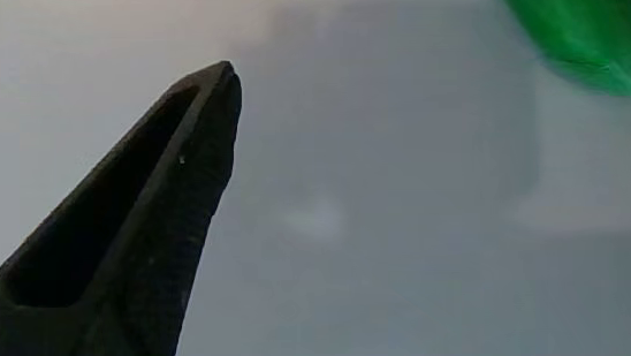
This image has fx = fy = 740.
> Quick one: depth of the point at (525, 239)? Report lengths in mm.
178 mm
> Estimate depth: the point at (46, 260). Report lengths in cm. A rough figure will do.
9 cm
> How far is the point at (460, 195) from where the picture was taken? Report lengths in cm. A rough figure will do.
18 cm
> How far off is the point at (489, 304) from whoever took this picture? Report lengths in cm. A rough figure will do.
17 cm
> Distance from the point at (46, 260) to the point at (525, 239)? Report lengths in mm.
118 mm
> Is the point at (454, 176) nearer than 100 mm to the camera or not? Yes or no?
No
